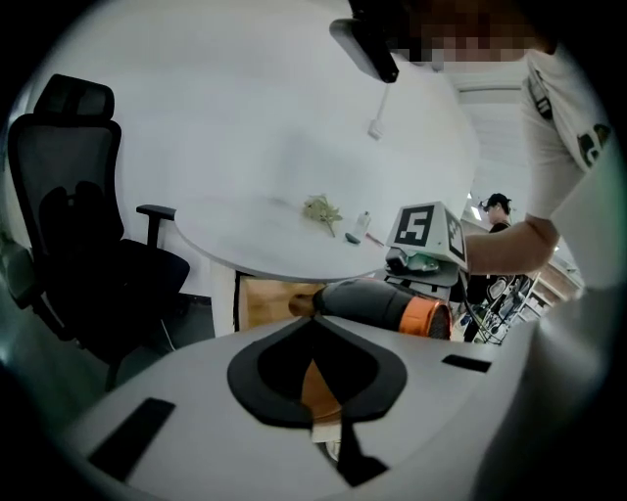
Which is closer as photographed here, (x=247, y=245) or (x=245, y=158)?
(x=247, y=245)

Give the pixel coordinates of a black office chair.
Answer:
(78, 225)

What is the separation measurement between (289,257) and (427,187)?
135.8 centimetres

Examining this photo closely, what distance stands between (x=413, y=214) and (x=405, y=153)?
98.3 centimetres

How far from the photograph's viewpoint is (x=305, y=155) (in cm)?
63.6

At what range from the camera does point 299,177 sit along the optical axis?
0.675m

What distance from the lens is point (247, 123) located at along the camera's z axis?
1.625 feet

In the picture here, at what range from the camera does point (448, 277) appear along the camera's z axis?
4.98 inches

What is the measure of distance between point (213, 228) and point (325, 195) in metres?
0.635

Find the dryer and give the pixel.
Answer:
(381, 303)

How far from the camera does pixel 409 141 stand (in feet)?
2.500

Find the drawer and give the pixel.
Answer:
[263,305]

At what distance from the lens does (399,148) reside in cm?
76.5

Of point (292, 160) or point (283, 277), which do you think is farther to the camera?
point (292, 160)

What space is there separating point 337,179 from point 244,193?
1.555 feet

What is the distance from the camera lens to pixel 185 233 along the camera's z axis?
0.174 meters

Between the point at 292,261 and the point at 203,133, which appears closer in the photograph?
the point at 292,261

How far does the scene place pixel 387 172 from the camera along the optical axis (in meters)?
0.819

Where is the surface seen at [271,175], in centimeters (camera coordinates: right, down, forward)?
(-18.7, -33.4, 63.2)

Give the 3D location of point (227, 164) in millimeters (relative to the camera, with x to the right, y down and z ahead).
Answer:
(-370, -364, 547)
